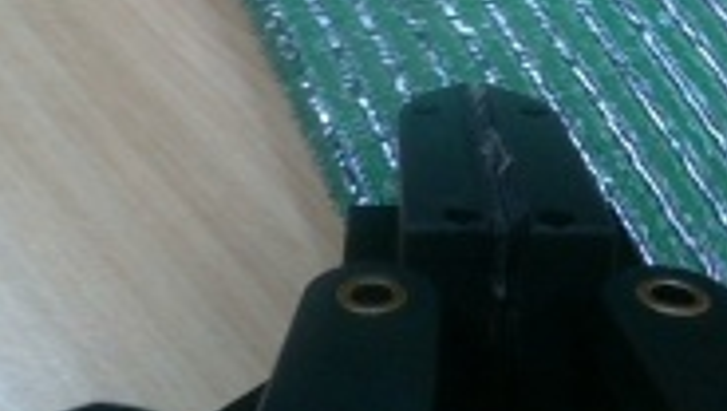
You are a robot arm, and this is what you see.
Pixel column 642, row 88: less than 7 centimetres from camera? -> nope
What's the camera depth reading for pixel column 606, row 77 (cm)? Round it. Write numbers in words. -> thirteen centimetres
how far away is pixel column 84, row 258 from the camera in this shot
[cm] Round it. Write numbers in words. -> thirteen centimetres
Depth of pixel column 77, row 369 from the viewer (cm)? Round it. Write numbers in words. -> twelve centimetres
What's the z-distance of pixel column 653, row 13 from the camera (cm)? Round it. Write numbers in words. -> thirteen centimetres
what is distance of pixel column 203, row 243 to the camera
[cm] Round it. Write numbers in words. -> thirteen centimetres
